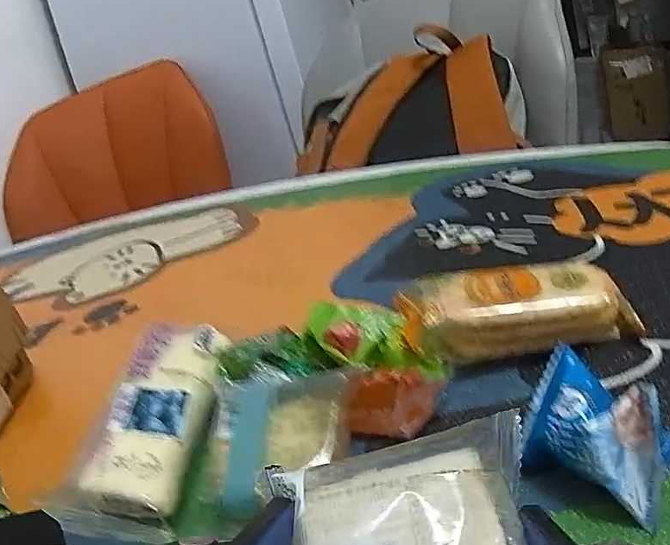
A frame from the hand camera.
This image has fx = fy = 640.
depth of the point at <124, 89> = 124 cm.
depth order the point at <331, 524> vs the point at <590, 250> - farther = The point at <590, 250>.
the point at <283, 220> distance to camera = 52 cm.
depth at the point at <602, 224> = 37 cm.
the point at <665, 131> depth estimate = 256 cm.
